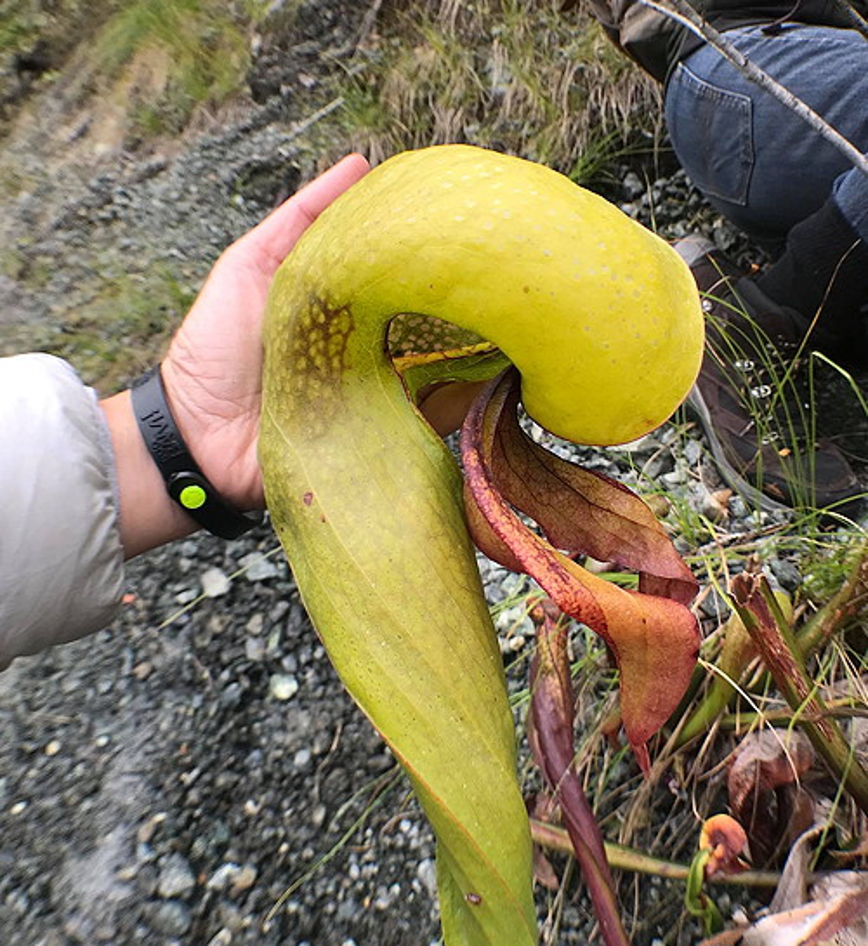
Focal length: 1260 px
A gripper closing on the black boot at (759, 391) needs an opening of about 11 cm.
